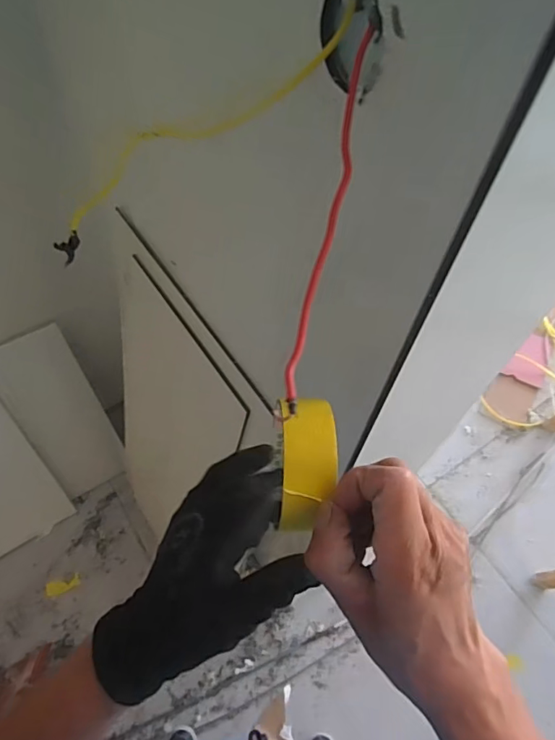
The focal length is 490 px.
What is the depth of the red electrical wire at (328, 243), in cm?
21.3
